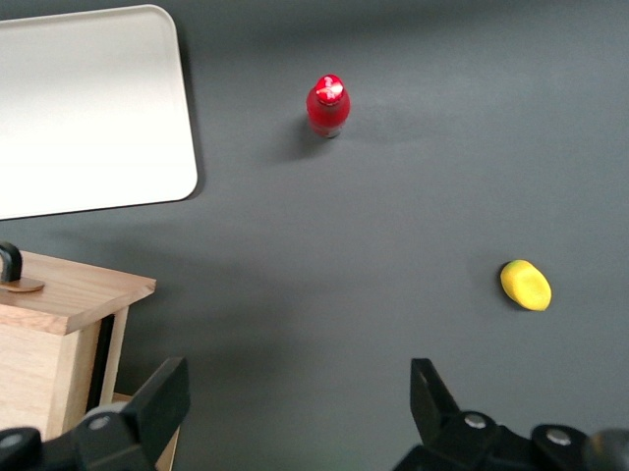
**Find the distance between the bottle at (x=327, y=106) and the camera.
a) 253 millimetres
b) 398 millimetres**
b)

**How far is the tray at (x=88, y=108) from pixel (x=461, y=307)?
a) 187 millimetres
b) 346 millimetres
c) 638 millimetres
d) 1178 millimetres**
c)

**Could you estimate how far the tray at (x=88, y=108) is from the camera?
a) 1203 millimetres
b) 549 millimetres**
b)

**Work out which of pixel (x=413, y=449) and pixel (x=272, y=246) is closer to the camera.
a) pixel (x=413, y=449)
b) pixel (x=272, y=246)**
a)

**Kindly provide the distance between pixel (x=413, y=449) and pixel (x=597, y=72).
a) 1108 millimetres
b) 681 millimetres**
b)

